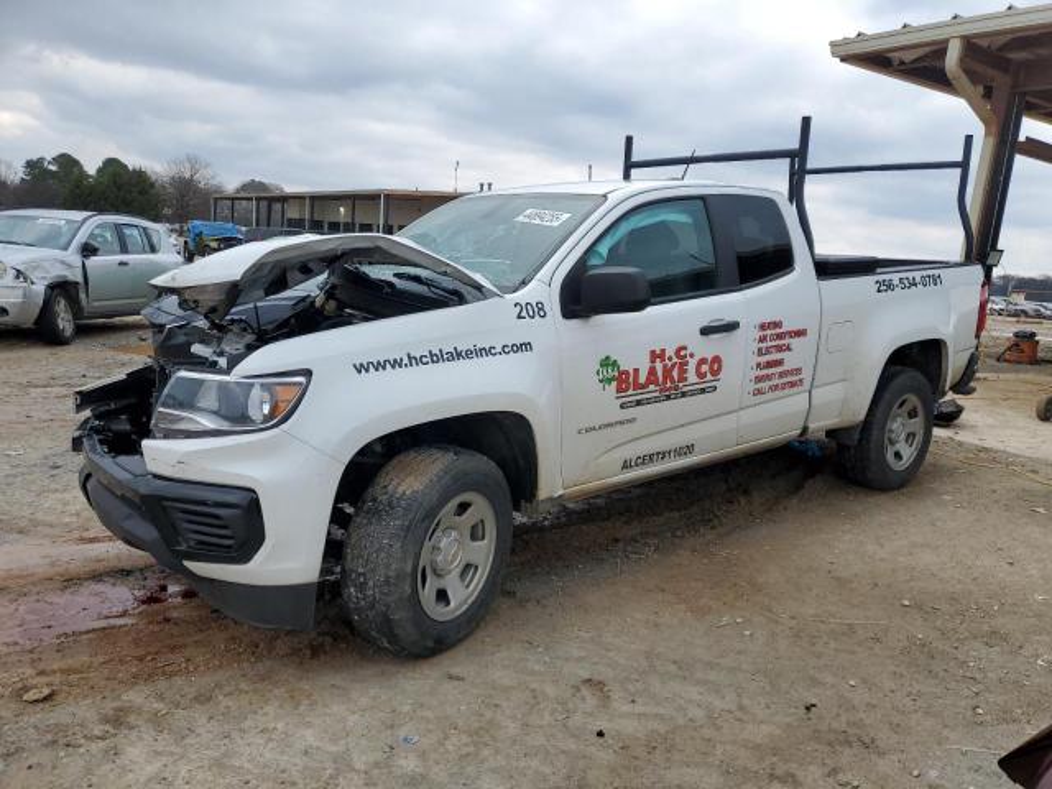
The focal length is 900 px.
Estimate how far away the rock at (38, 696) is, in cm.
313.7
